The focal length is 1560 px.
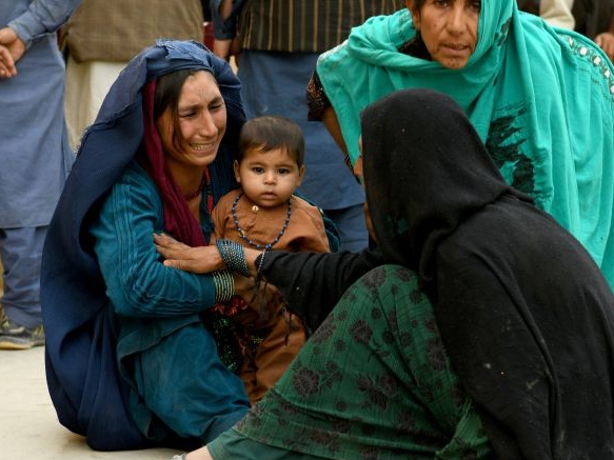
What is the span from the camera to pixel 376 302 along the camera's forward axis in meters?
3.56

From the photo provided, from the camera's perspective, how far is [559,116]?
4469 mm

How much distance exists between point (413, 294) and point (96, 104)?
3.51 m

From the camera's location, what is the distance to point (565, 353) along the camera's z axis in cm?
341

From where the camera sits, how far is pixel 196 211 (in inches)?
177

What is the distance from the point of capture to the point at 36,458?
4.20 metres

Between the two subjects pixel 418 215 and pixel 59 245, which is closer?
pixel 418 215

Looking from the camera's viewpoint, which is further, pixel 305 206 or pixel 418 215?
pixel 305 206

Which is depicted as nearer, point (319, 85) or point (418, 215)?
point (418, 215)

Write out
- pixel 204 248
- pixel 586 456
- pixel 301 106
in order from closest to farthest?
1. pixel 586 456
2. pixel 204 248
3. pixel 301 106

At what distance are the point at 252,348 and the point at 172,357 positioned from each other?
309 mm

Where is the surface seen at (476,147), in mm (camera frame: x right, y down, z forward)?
(388, -188, 3566)

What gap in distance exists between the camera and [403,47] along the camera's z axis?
4630 millimetres

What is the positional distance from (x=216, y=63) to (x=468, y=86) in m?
0.73

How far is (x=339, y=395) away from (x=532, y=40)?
1457 mm

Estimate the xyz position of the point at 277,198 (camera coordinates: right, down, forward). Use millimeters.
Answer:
(-83, -89, 4372)

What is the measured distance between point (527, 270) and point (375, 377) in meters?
0.44

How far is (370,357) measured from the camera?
3579mm

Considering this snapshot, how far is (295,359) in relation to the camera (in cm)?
361

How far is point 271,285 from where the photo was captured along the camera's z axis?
4244 mm

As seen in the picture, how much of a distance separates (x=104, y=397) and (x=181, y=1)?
2.93m

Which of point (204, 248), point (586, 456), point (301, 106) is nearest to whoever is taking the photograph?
point (586, 456)

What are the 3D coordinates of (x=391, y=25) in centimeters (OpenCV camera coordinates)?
(25, -62, 469)
